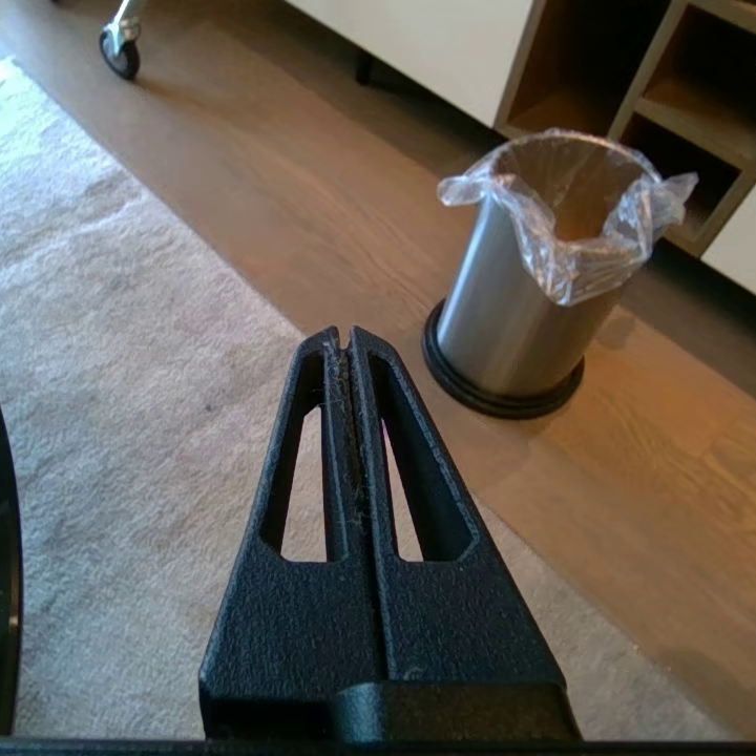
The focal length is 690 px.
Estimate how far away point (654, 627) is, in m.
0.80
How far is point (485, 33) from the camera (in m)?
1.09
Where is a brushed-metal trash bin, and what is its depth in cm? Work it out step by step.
Pixel: (571, 192)
Edges: (446, 388), (599, 138)
Size in pixels = √((599 - 446)² + (388 - 138)²) = 293 px
Physical size ≈ 37.1 cm
Depth = focal length × physical size / size in pixels = 690 × 37.1 / 293 = 87.4 cm
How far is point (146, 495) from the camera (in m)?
0.88
